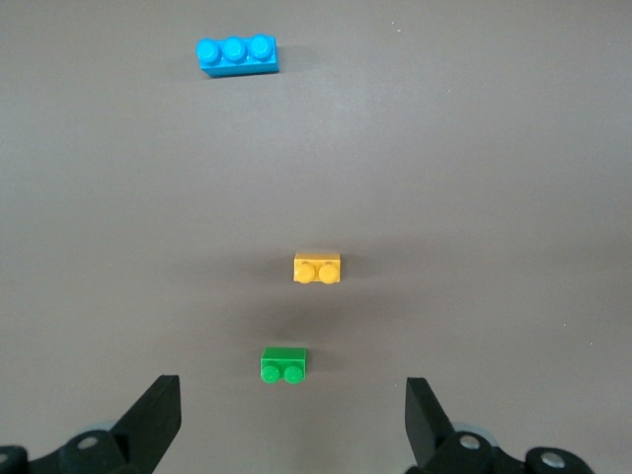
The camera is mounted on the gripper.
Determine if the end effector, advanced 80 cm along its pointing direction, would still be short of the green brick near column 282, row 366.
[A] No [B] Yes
A
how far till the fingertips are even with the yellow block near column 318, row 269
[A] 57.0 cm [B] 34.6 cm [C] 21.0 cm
B
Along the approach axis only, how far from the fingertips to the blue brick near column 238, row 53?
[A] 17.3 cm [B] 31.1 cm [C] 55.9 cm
B
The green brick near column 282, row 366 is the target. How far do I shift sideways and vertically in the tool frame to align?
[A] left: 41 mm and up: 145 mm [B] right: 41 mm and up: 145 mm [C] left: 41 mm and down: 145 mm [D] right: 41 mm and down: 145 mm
C
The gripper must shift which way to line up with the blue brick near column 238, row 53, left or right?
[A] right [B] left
B
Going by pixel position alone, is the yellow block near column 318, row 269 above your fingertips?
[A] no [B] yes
B
